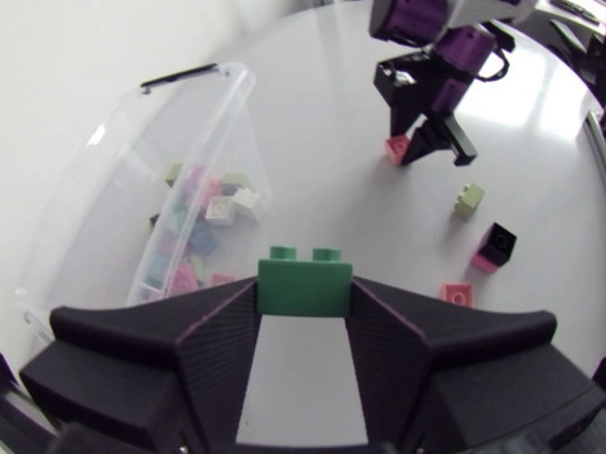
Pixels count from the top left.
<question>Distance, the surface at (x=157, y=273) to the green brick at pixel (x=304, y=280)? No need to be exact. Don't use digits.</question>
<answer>Ten centimetres.</answer>
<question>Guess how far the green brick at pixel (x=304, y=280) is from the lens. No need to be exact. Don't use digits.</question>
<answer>Ten centimetres.</answer>
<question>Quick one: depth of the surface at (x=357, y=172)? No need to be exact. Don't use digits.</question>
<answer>Thirty-six centimetres.</answer>
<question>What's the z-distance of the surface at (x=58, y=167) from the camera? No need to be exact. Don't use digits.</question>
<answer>Thirty-seven centimetres.</answer>
